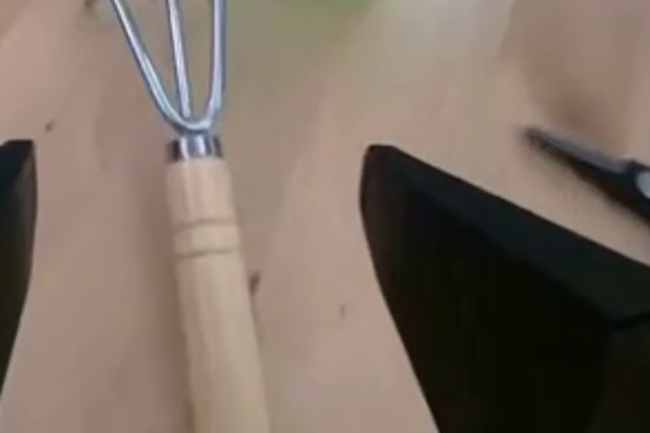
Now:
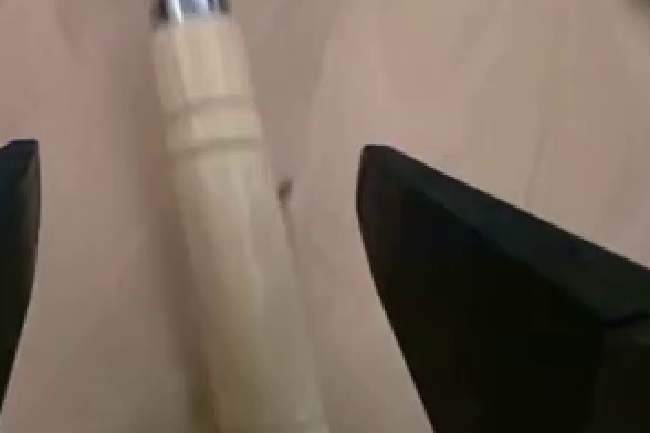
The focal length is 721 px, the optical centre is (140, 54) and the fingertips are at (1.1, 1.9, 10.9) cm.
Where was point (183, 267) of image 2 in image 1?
[177, 335]
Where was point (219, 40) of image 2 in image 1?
[214, 175]
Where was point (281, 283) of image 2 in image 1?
[249, 346]
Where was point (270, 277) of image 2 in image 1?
[239, 344]
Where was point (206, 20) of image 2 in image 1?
[205, 160]
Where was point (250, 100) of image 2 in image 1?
[233, 219]
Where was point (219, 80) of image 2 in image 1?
[212, 205]
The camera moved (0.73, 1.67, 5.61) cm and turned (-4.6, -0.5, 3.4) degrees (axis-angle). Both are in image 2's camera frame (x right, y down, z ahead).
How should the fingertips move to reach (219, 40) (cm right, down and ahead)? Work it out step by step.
Same point in image 1: (214, 175)
Lens distortion: small
Without the rotation = (214, 175) rotated by (4.6, 0.5, -3.4) degrees = (225, 112)
Parallax in y = 112 - 40 = 72 px
Pixels from centre = 112 - 54 = 58 px
Depth = (focal length * move down - pixels from centre * move ahead) / parallax = (721 * 1.67 - 58 * 5.61) / 72 = (1204.07 - 325.38) / 72 = 878.69 / 72 = 12.2 cm
Right of the camera = (x - centre x) * depth / focal length = (219 - 140) * 12.2 / 721 = 1.3 cm
Down from the camera = (y - centre y) * depth / focal length = (40 - 54) * 12.2 / 721 = -0.2 cm
Offset = (right, down, depth) - fingertips = (1.3, -0.2, 12.2) - (1.1, 1.9, 10.9) = (0.2, -2.1, 1.3) cm
Between the fingers? no
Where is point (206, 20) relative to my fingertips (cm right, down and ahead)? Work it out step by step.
Same point in image 1: (205, 160)
Lens distortion: small
Without the rotation = (205, 160) rotated by (4.6, 0.5, -3.4) degrees = (215, 97)
Parallax in y = 97 - 20 = 77 px
Pixels from centre = 97 - 54 = 43 px
Depth = (focal length * move down - pixels from centre * move ahead) / parallax = (721 * 1.67 - 43 * 5.61) / 77 = (1204.07 - 241.23) / 77 = 962.84 / 77 = 12.5 cm
Right of the camera = (x - centre x) * depth / focal length = (206 - 140) * 12.5 / 721 = 1.1 cm
Down from the camera = (y - centre y) * depth / focal length = (20 - 54) * 12.5 / 721 = -0.6 cm
Offset = (right, down, depth) - fingertips = (1.1, -0.6, 12.5) - (1.1, 1.9, 10.9) = (0.0, -2.5, 1.6) cm
Between the fingers? no
